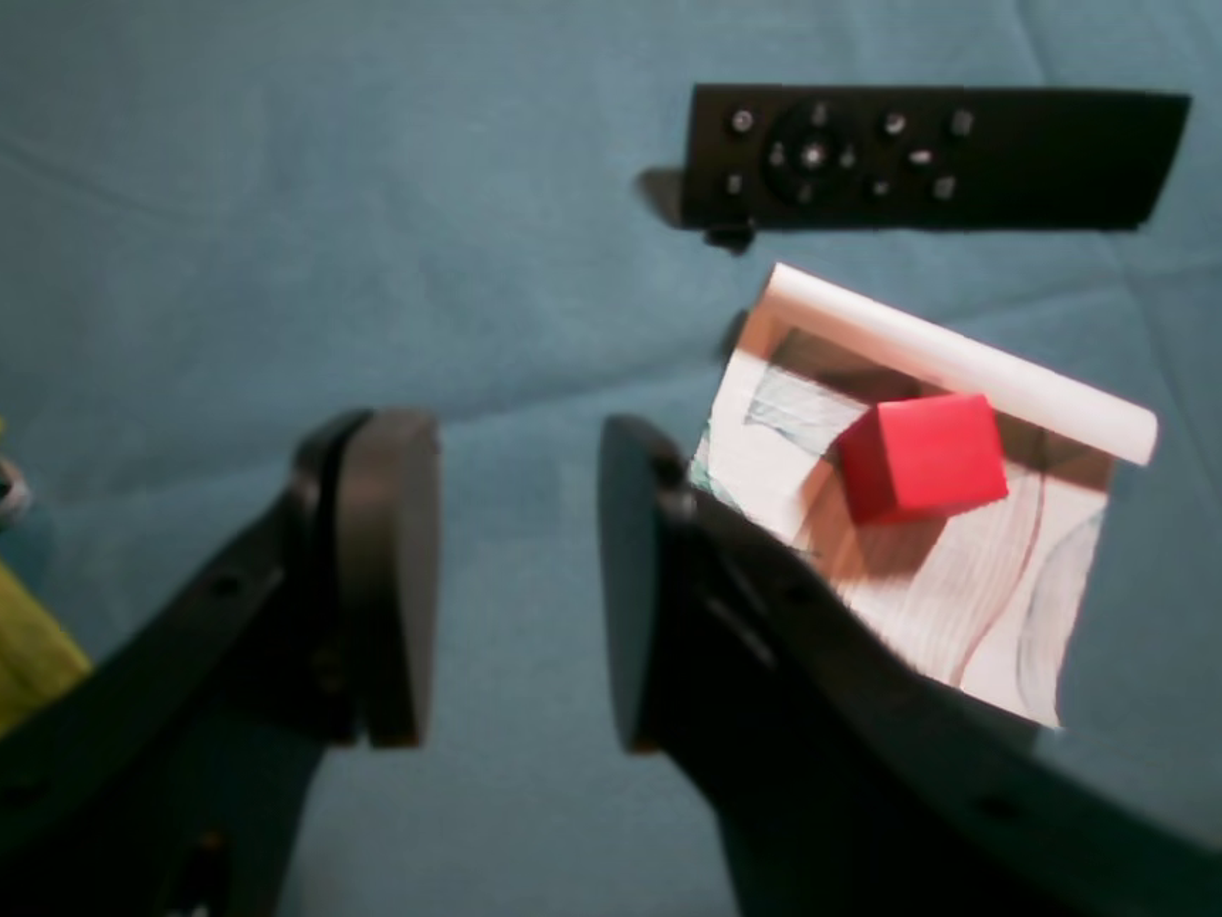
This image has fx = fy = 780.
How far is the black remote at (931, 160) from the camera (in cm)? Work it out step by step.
Real size ~ 15.3 cm
Edge pixels: (688, 157), (1171, 163)
Apparent size = sqrt((1171 - 688)**2 + (163 - 157)**2) = 483 px
Distance = focal length * real size / apparent size = 780 * 15.3 / 483 = 24.7 cm
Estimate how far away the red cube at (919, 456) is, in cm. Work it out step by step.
Real size ~ 3.2 cm
Edge pixels: (913, 398), (927, 517)
Apparent size = sqrt((927 - 913)**2 + (517 - 398)**2) = 120 px
Distance = focal length * real size / apparent size = 780 * 3.2 / 120 = 20.8 cm
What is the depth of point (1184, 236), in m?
0.254
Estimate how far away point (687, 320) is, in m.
0.251
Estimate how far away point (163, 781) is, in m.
0.063
